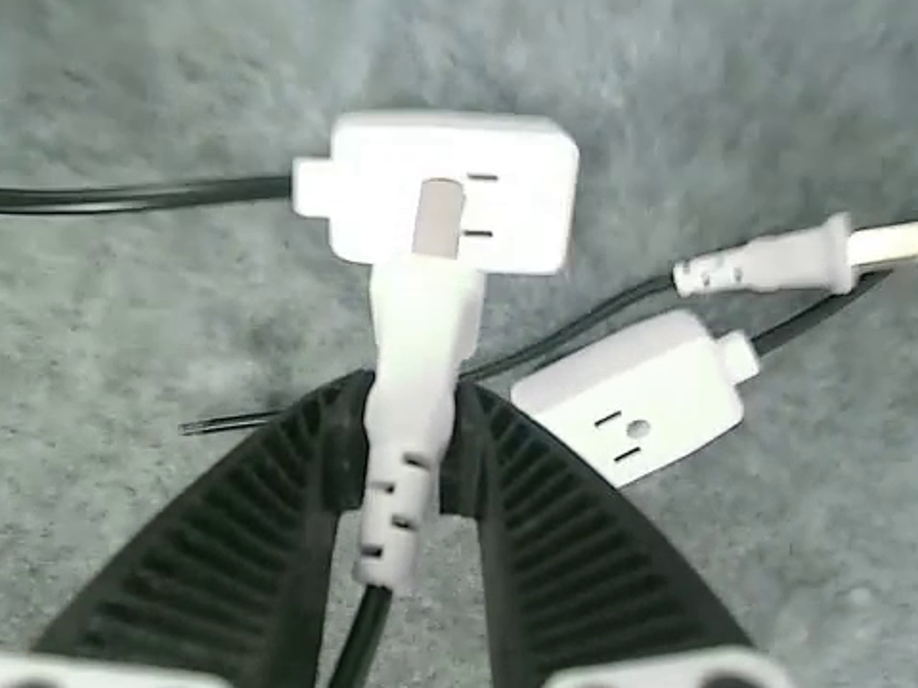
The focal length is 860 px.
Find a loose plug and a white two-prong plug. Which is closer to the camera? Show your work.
Loose plug: pixel (788, 262), depth ~ 19.4 cm
White two-prong plug: pixel (410, 364), depth ~ 11.9 cm
Compare the depths: 11.9 < 19.4
Closer: white two-prong plug
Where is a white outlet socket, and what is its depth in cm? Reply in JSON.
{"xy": [502, 192], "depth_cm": 17.9}
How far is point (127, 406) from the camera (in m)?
0.221
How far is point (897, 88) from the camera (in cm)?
19.2
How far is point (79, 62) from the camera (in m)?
0.184
